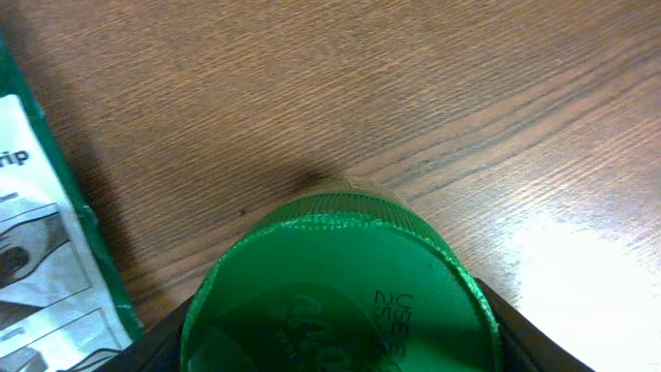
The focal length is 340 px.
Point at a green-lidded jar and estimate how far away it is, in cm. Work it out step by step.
Pixel: (341, 292)
Edge pixels: (208, 274), (469, 274)
Size in the image = 469 - 208 = 261 px
Physical size ≈ 5.1 cm
Depth = focal length * physical size / size in the image = 340 * 5.1 / 261 = 6.6 cm
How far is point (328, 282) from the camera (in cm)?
6.5
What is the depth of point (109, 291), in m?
0.137
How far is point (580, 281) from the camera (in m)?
0.175
